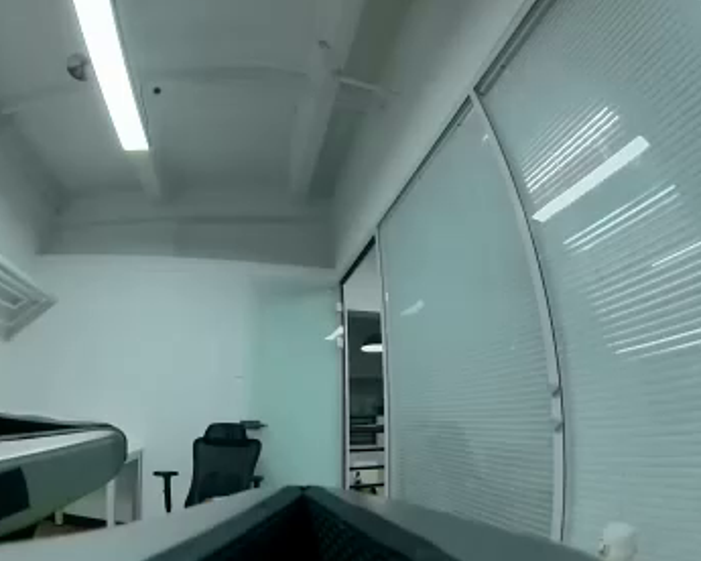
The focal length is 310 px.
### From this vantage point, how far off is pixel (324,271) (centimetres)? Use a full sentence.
Pixel (324,271) appears at a camera distance of 305.9 cm.

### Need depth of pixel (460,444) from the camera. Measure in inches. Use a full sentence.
From where the picture was taken, pixel (460,444) is about 43.3 in away.

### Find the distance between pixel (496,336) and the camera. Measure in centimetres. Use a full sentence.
Pixel (496,336) sits 104.9 cm from the camera.

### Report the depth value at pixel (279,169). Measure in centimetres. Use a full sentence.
The camera sees pixel (279,169) at a depth of 312.9 cm.

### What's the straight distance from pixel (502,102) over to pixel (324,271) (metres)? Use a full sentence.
Pixel (324,271) lies at a distance from pixel (502,102) of about 2.225 m.

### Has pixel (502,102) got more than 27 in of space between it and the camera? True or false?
True

